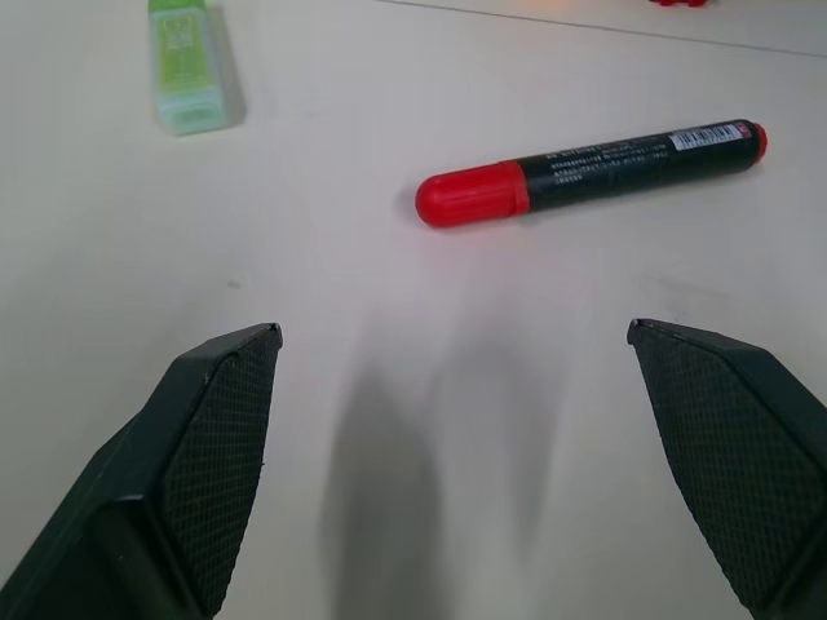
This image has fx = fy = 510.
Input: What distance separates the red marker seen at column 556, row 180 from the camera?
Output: The camera sees the red marker seen at column 556, row 180 at a depth of 17.0 cm.
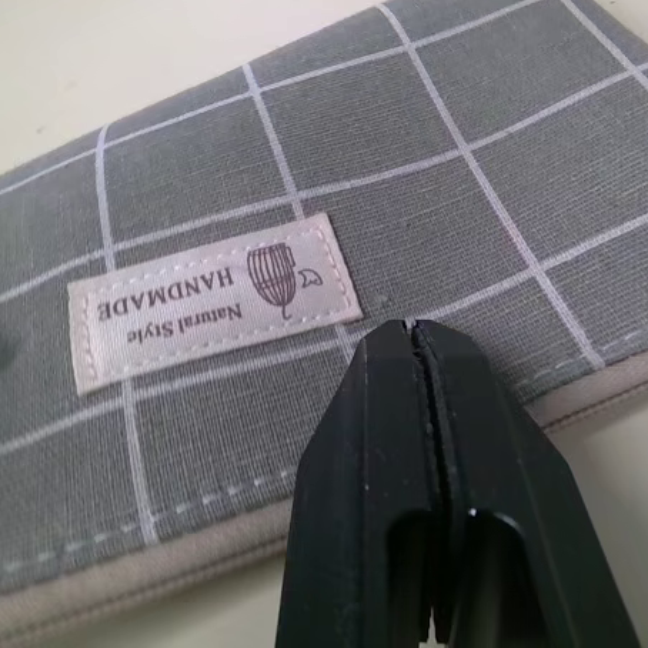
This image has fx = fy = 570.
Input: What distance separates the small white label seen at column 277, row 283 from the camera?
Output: The camera sees the small white label seen at column 277, row 283 at a depth of 11.0 cm.
